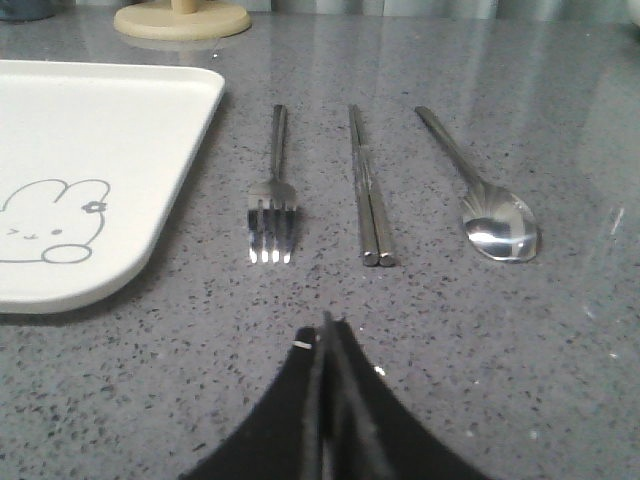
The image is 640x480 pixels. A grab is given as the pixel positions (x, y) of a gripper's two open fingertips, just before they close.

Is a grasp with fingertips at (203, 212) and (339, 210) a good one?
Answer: Yes

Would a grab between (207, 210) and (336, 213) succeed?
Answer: Yes

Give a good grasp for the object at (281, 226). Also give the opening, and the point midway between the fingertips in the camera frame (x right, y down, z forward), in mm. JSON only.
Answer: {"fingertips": [[226, 217], [317, 217]], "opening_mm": 44, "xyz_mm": [-22, -6, 241]}

